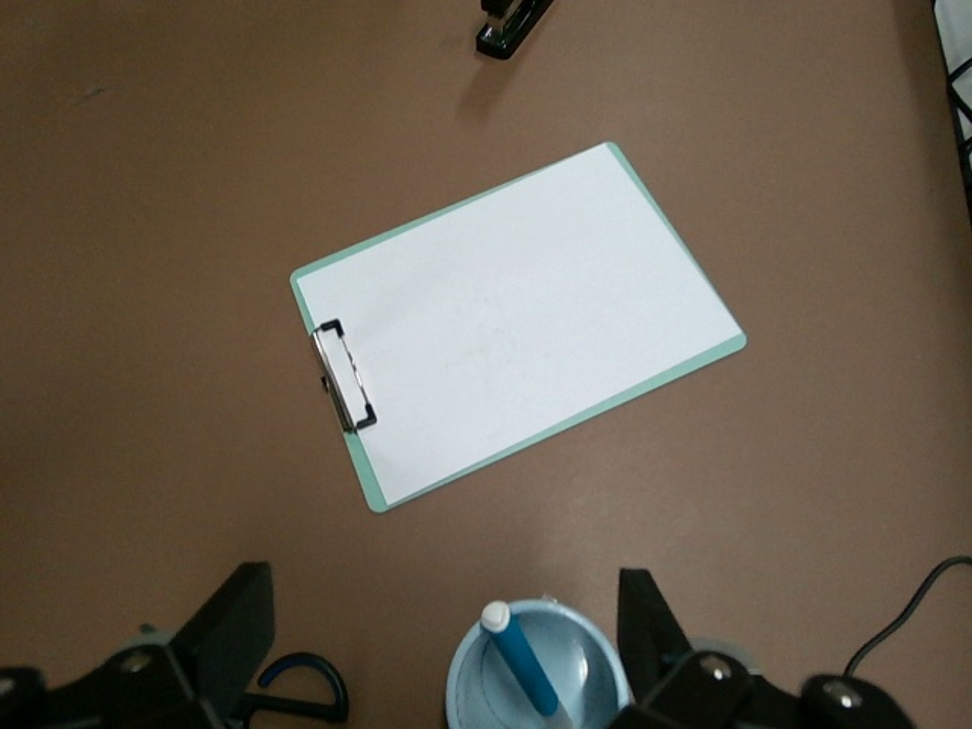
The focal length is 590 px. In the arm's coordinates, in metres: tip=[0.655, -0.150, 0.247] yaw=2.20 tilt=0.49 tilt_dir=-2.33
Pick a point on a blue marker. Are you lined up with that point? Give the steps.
Blue marker: at (497, 621)
Spot straight below the gripper: (507, 588)
Offset right in the image ≈ 0.003 m
Offset up in the image ≈ -0.017 m
Image right, in the arm's axes = (cos(yaw), sin(yaw)) = (cos(2.20), sin(2.20)) = (-0.589, 0.808)
Image up, in the arm's axes = (-sin(yaw), cos(yaw)) = (-0.808, -0.589)
Move = offset right × image right + offset up × image up = 0.003 × (-0.589, 0.808) + (-0.017) × (-0.808, -0.589) = (0.012, 0.012) m
New position = tip + move = (0.655, -0.150) + (0.012, 0.012) = (0.667, -0.138) m
Length of the move = √(0.012² + 0.012²) = 0.017 m
Lined up (within 0.02 m)? 0.017 < 0.02, so yes
